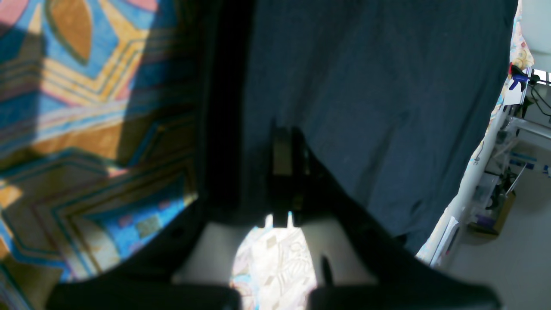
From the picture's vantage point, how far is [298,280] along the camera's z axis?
19.2 centimetres

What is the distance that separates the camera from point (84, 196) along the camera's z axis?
0.08 m

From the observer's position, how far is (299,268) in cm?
18.9

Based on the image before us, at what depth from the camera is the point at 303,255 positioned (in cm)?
18.8

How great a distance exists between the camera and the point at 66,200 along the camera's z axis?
79 mm

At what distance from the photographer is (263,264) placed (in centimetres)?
15.6

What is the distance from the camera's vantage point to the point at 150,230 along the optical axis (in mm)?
101

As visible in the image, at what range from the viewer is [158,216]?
101 mm
